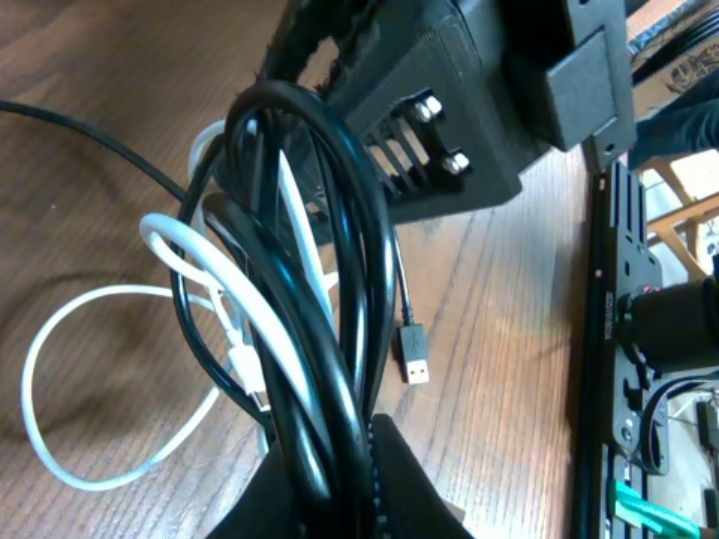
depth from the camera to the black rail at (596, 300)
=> 41 centimetres.
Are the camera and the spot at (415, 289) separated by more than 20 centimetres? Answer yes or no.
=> Yes.
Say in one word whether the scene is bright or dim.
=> Bright
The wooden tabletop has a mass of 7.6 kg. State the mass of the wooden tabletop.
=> 7.6 kg
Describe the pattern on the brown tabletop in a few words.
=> Streaky wood grain
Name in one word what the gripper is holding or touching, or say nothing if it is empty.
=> Cables
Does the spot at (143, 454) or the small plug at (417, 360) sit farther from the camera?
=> The small plug at (417, 360).
